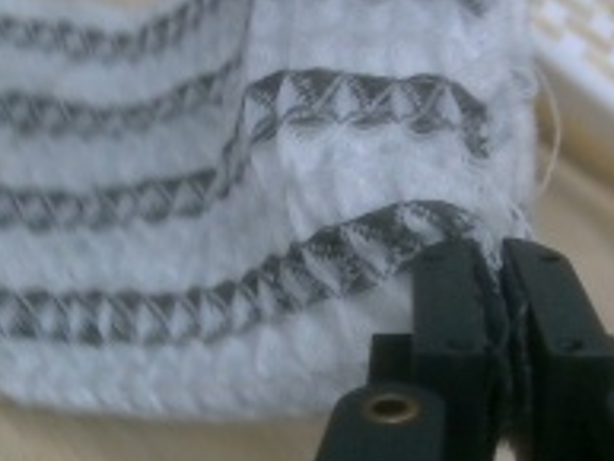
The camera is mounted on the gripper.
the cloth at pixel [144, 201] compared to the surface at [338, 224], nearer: The surface at [338, 224].
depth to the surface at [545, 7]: 242 millimeters.
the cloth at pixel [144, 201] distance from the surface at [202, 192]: 17 millimeters.
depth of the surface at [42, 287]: 196 millimeters.
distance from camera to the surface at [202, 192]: 206 millimeters.
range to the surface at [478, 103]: 110 millimeters.
